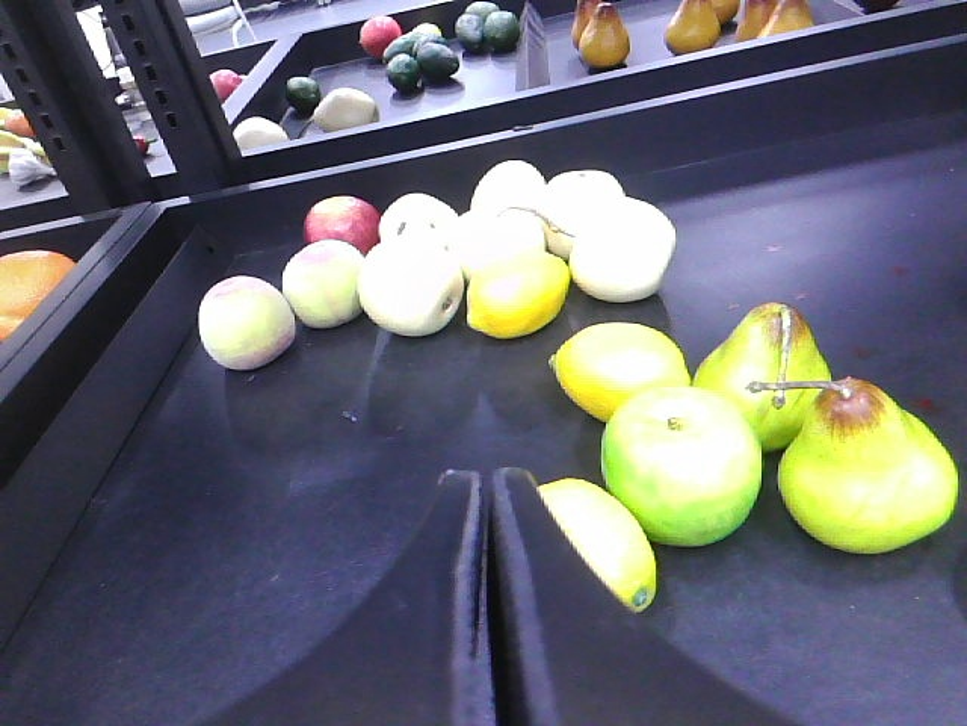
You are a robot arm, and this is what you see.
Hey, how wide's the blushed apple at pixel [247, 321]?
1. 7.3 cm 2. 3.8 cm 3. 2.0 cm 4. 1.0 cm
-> 1. 7.3 cm
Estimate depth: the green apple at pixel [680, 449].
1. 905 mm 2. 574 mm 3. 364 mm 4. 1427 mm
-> 3. 364 mm
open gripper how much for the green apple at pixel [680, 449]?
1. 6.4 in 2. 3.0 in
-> 2. 3.0 in
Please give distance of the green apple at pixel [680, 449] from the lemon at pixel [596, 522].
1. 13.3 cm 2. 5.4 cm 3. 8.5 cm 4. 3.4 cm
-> 2. 5.4 cm
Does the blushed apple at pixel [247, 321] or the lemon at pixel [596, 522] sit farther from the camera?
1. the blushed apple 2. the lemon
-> 1. the blushed apple
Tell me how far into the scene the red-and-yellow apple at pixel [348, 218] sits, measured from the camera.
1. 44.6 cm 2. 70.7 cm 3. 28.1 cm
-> 2. 70.7 cm
